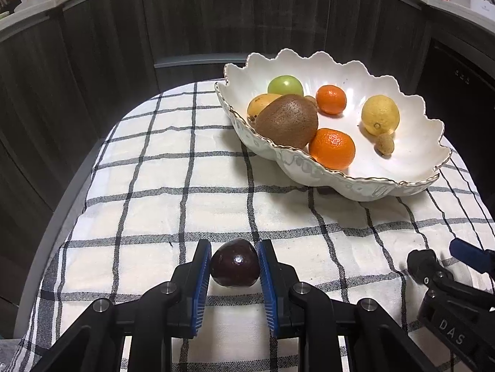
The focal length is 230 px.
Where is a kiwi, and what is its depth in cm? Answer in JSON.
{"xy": [288, 121], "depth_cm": 18.4}
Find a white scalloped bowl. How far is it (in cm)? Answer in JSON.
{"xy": [394, 170], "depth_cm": 21.4}
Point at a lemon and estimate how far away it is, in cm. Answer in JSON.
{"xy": [379, 114], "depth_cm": 22.3}
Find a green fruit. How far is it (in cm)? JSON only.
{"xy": [284, 84], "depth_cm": 26.1}
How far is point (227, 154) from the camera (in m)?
0.247
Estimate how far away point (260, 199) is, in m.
0.205
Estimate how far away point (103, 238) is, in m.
0.176
